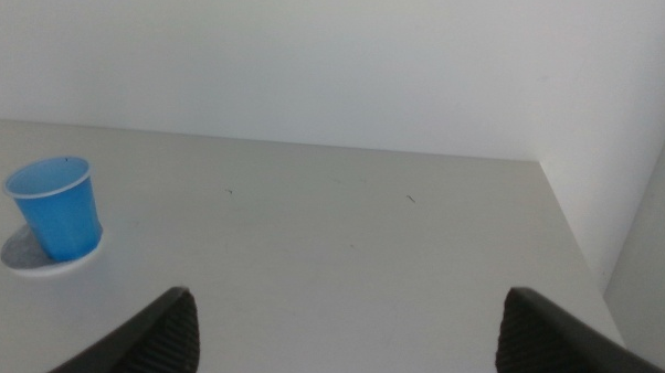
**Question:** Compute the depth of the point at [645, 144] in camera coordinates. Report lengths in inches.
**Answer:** That's 25.1 inches.

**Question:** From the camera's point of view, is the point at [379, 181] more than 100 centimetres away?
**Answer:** No

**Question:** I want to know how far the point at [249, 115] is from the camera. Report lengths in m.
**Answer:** It's about 0.688 metres away.

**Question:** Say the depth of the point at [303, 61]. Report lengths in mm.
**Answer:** I'd estimate 636 millimetres.

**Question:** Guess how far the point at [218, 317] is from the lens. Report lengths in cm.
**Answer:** It's about 41.2 centimetres away.

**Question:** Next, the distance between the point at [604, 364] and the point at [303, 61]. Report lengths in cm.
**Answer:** roughly 59.1 centimetres

